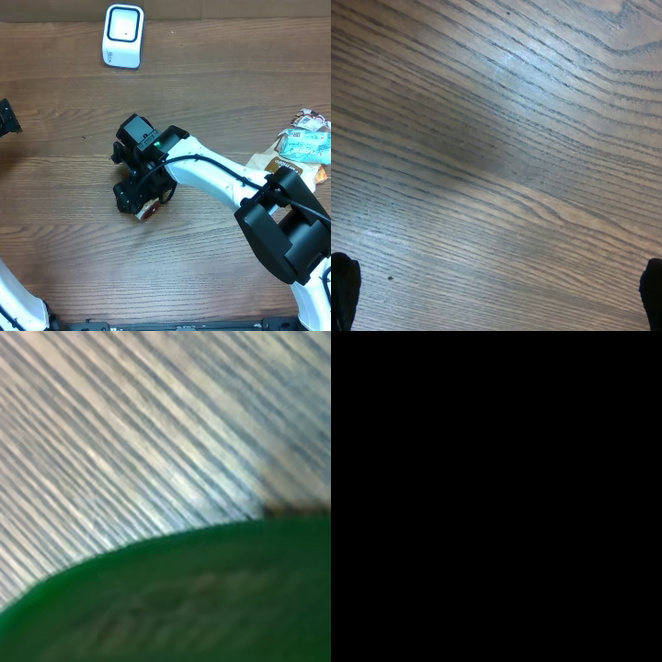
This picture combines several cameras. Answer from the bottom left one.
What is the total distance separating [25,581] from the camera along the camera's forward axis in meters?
0.14

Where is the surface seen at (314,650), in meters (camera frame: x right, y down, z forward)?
(0.018, 0.019, 0.068)

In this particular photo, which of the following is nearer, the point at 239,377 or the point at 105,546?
the point at 239,377

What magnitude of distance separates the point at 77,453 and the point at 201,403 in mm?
32

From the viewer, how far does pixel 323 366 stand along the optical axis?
0.09 metres

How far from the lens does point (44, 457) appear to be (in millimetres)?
130

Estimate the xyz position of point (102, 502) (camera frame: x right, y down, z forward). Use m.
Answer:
(-0.012, 0.001, 0.124)

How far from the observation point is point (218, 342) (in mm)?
101

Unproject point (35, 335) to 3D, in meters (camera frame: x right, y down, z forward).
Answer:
(-0.024, -0.032, 0.123)

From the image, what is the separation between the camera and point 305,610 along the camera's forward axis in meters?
0.08

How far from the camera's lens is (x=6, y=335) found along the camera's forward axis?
128mm

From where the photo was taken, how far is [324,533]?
0.301ft

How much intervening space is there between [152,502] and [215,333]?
35 millimetres

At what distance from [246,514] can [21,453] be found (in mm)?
54

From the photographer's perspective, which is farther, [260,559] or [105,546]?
[105,546]

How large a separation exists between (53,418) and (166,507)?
3.1 cm

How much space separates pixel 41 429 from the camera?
5.06 inches

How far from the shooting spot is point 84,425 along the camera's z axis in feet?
0.40

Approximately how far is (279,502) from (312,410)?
0.70 inches

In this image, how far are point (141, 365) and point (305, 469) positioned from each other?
37mm
